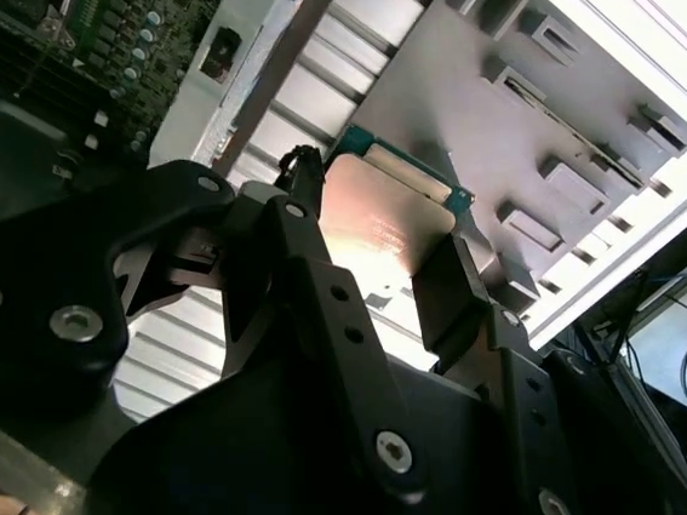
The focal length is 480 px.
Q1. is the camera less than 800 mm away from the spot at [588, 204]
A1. yes

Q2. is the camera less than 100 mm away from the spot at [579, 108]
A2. no

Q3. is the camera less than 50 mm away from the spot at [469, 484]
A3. no

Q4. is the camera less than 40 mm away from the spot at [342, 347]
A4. no

